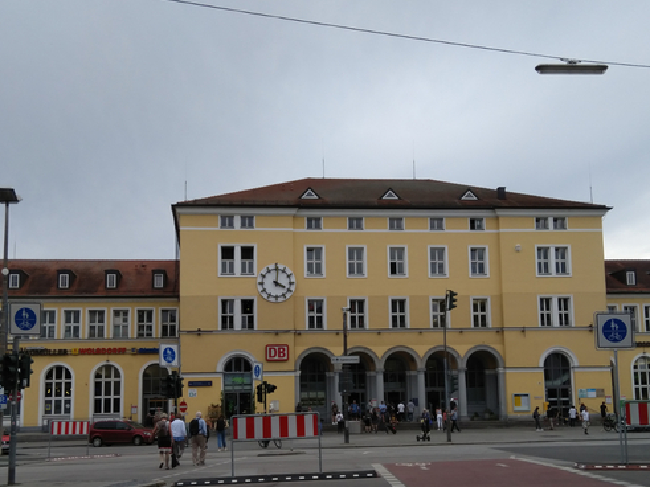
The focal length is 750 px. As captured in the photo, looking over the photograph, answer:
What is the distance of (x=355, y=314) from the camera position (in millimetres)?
49831

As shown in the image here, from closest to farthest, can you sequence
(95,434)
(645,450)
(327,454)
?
(645,450) < (327,454) < (95,434)

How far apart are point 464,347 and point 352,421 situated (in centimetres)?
922

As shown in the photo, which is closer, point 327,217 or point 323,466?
point 323,466

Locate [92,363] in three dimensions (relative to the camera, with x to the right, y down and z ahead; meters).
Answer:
(-16.53, 8.50, 52.52)

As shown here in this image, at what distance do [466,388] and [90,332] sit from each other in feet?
89.0

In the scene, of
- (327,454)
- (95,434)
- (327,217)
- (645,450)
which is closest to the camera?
(645,450)

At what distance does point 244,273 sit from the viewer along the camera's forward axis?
4886 cm

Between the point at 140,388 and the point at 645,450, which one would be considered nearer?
the point at 645,450

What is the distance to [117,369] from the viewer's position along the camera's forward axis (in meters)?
52.7

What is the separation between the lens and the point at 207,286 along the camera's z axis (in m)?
48.1

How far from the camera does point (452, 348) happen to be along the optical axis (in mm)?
49611

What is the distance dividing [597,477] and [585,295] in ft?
123

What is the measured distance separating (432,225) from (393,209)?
2939mm

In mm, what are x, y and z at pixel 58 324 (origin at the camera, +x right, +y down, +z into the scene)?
(-19174, 5873, 53552)

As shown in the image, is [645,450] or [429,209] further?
[429,209]

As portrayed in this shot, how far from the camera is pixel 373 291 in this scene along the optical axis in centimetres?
5011

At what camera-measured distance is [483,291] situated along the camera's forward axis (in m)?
51.0

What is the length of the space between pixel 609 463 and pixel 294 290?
32.2 meters

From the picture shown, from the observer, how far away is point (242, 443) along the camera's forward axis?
37.1 meters

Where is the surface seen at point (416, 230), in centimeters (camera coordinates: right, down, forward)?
(619, -82, 5115)

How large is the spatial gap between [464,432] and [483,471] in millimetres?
27345

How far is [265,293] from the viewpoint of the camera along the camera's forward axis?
159 feet
